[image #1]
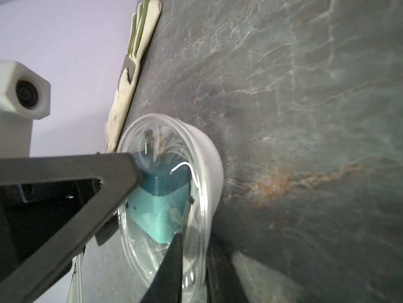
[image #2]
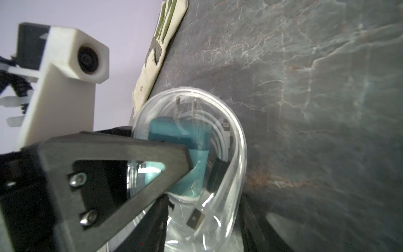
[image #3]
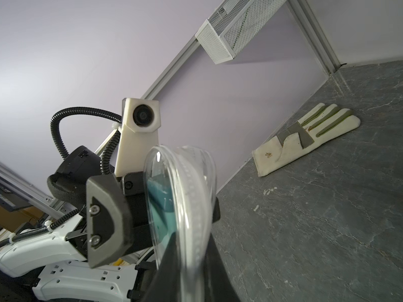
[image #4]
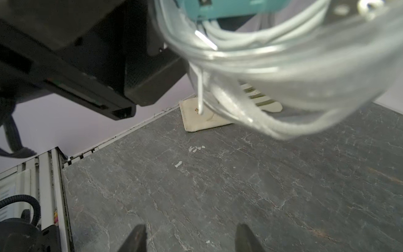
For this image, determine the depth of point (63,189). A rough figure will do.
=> 44 centimeters
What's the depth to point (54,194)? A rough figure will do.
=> 43 centimeters
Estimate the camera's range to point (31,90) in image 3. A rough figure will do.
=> 48 centimeters
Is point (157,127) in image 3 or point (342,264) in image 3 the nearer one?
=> point (157,127) in image 3
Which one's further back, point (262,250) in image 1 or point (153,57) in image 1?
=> point (153,57) in image 1
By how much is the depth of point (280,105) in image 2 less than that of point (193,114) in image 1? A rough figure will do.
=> 4 centimeters
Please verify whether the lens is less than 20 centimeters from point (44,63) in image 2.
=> yes
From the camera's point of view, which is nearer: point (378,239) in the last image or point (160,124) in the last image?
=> point (378,239) in the last image
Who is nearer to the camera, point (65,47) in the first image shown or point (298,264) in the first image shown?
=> point (298,264) in the first image shown
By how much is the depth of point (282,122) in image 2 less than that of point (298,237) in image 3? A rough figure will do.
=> 26 centimeters
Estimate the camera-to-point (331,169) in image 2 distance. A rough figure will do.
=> 7 centimeters
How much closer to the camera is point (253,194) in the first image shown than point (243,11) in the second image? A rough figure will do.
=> 5 centimeters
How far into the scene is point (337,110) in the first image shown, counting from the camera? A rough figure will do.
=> 7 centimeters
